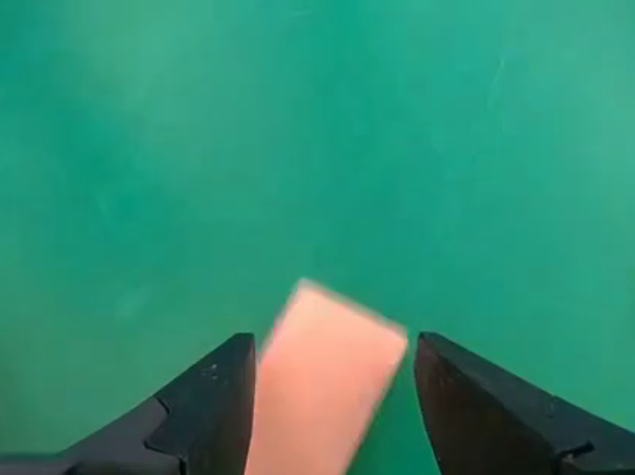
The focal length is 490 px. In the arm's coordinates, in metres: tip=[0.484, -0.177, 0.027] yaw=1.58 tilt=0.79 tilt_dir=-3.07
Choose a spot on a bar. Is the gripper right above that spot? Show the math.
Bar: at (316, 398)
Where the gripper would land: (334, 368)
Gap right in the picture ≈ -0.004 m
Gap up in the picture ≈ -0.006 m
Picture right, in the arm's axes = (cos(yaw), sin(yaw)) = (cos(1.58), sin(1.58)) = (-0.009, 1.000)
Picture up, in the arm's axes = (-sin(yaw), cos(yaw)) = (-1.000, -0.009)
Move = gap right · picture right + gap up · picture up = -0.004 · (-0.009, 1.000) + (-0.006) · (-1.000, -0.009) = (0.006, -0.004) m
New position = tip + move = (0.484, -0.177) + (0.006, -0.004) = (0.490, -0.181) m
Length of the move = √(0.006² + (-0.004)²) = 0.007 m
Lined up (within 0.02 m)? 0.007 < 0.02, so yes
